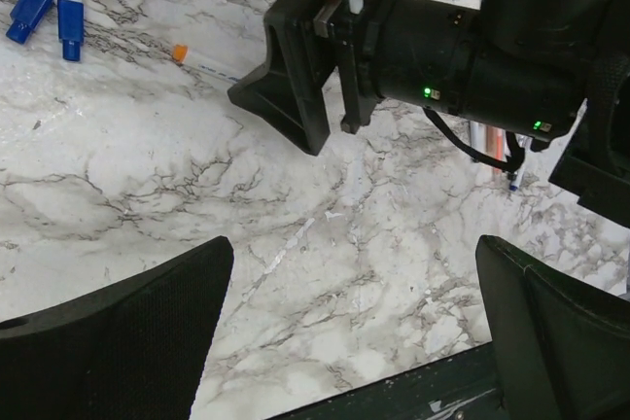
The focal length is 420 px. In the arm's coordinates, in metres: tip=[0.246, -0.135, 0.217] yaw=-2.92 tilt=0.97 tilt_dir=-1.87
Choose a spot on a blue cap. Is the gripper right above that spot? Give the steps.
Blue cap: at (34, 4)
Spot straight below the gripper: (198, 198)
Offset right in the picture ≈ -0.090 m
Offset up in the picture ≈ 0.119 m
Picture right, in the arm's axes = (cos(yaw), sin(yaw)) = (cos(-2.92), sin(-2.92)) = (-0.976, -0.220)
Picture up, in the arm's axes = (-sin(yaw), cos(yaw)) = (0.220, -0.976)
Move = offset right × picture right + offset up × picture up = -0.090 × (-0.976, -0.220) + 0.119 × (0.220, -0.976) = (0.114, -0.096) m
New position = tip + move = (0.246, -0.135) + (0.114, -0.096) = (0.360, -0.231) m
Distance to move = √(0.114² + (-0.096)²) = 0.149 m
Lined up (within 0.02 m)? 0.149 ≥ 0.02, so no
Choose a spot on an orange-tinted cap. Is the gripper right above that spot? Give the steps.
Orange-tinted cap: at (180, 50)
Spot straight below the gripper: (198, 198)
Offset right in the picture ≈ -0.011 m
Offset up in the picture ≈ 0.105 m
Picture right, in the arm's axes = (cos(yaw), sin(yaw)) = (cos(-2.92), sin(-2.92)) = (-0.976, -0.220)
Picture up, in the arm's axes = (-sin(yaw), cos(yaw)) = (0.220, -0.976)
Move = offset right × picture right + offset up × picture up = -0.011 × (-0.976, -0.220) + 0.105 × (0.220, -0.976) = (0.034, -0.100) m
New position = tip + move = (0.246, -0.135) + (0.034, -0.100) = (0.280, -0.235) m
Distance to move = √(0.034² + (-0.100)²) = 0.106 m
Lined up (within 0.02 m)? 0.106 ≥ 0.02, so no
